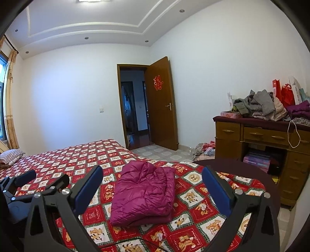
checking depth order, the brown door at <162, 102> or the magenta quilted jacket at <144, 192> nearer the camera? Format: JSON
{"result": "magenta quilted jacket"}

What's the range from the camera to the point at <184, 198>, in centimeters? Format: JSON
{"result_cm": 35.8}

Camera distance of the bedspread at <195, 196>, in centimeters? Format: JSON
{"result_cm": 35.8}

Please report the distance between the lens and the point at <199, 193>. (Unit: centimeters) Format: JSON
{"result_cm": 36.5}

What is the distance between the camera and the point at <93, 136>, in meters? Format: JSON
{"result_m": 2.263}

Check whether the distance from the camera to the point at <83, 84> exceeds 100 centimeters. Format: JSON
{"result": true}

